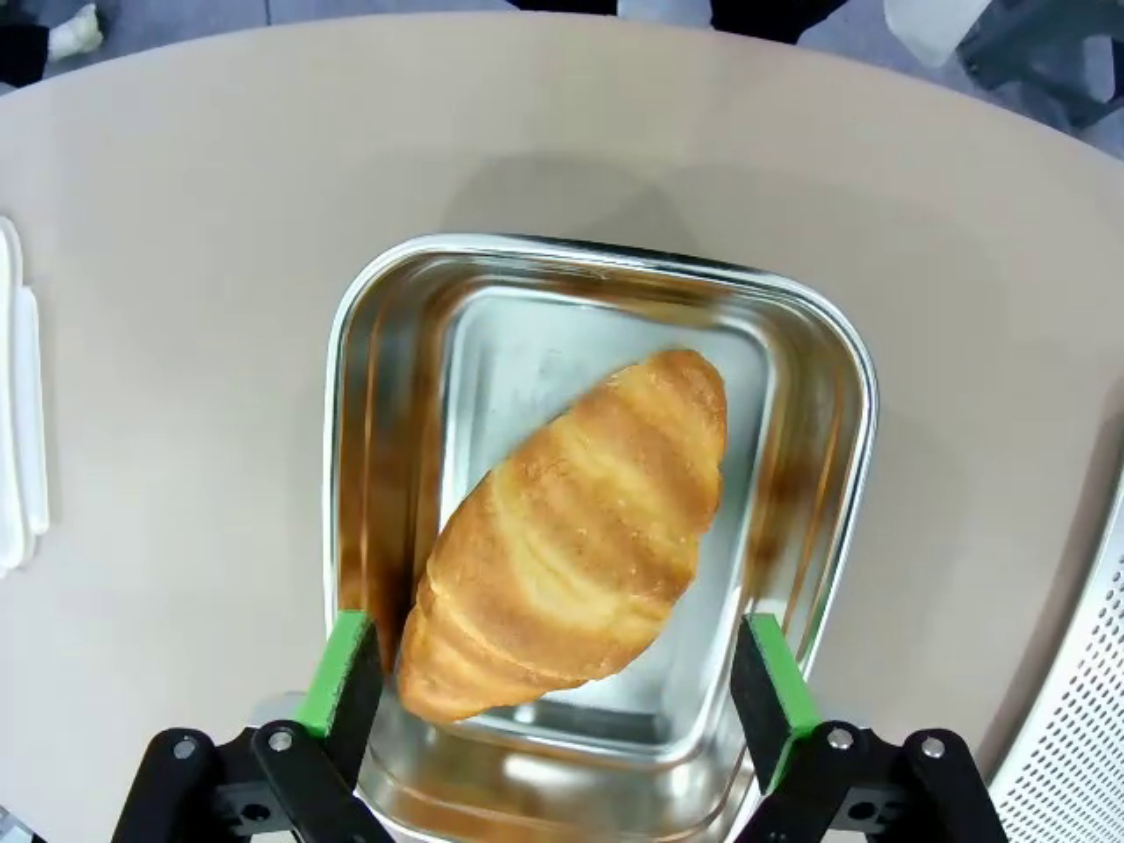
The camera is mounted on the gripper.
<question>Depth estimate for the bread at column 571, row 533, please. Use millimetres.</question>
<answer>157 millimetres</answer>
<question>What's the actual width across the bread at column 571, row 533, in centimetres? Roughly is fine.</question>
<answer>6 centimetres</answer>
